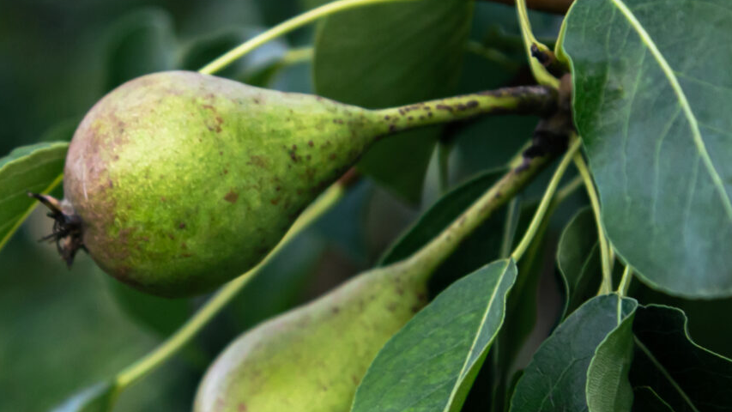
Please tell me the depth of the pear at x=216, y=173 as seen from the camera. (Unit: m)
0.270 m

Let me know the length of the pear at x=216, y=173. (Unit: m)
0.076 m

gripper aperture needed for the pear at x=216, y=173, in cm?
3.1 cm

